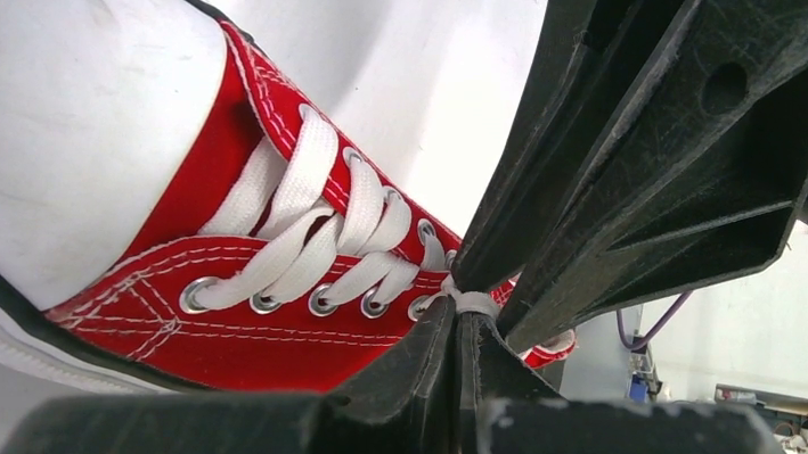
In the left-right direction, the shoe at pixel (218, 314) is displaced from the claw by 5.7 cm left.
